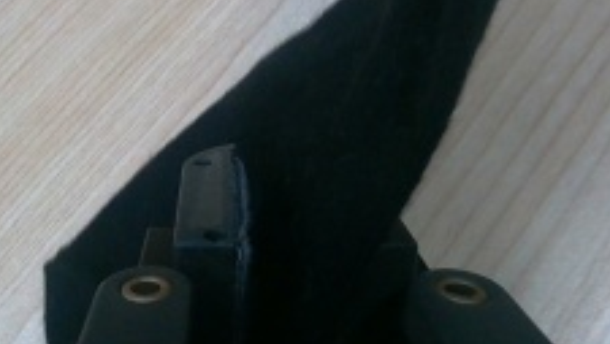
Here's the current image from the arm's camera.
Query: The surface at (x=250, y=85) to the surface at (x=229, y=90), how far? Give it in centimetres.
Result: 1.1
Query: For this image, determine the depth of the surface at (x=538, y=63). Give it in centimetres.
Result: 12.9
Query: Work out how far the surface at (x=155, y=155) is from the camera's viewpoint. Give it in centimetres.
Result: 12.9
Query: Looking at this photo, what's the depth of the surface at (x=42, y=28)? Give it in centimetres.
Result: 15.8
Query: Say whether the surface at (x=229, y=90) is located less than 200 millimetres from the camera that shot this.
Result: yes
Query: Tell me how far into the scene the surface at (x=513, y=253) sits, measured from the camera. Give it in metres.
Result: 0.114
